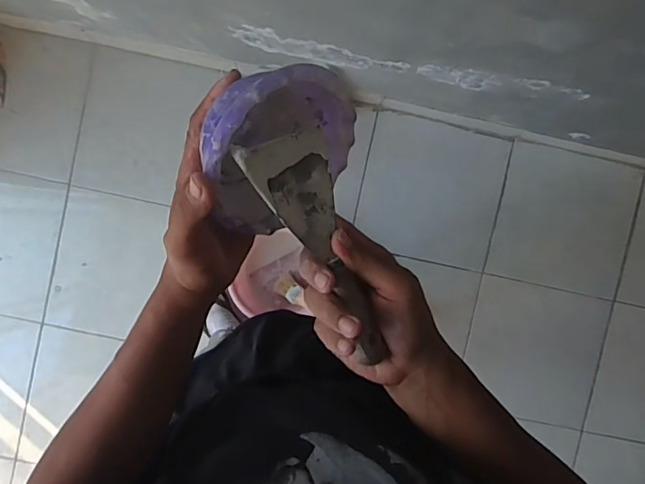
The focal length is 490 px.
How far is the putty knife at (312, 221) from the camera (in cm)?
35.1
